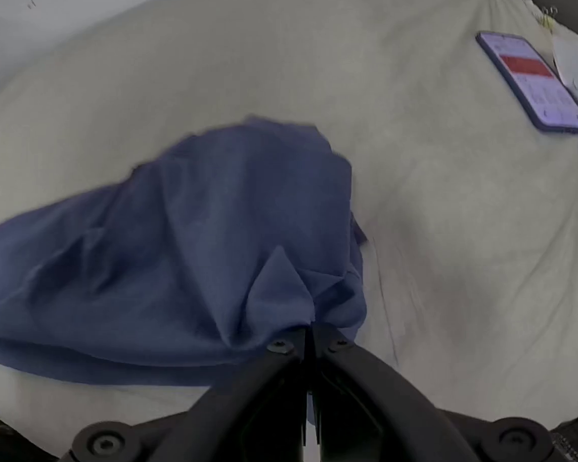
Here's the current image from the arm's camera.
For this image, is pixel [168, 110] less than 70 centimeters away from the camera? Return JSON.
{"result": true}
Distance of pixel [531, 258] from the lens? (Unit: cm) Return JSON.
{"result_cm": 13.9}
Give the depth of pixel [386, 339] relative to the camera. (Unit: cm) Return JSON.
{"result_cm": 14.5}
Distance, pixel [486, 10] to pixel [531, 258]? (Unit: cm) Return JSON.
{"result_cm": 37.0}
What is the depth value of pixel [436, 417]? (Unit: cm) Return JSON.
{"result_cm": 5.1}
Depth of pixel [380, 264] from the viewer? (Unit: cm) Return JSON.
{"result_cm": 16.2}
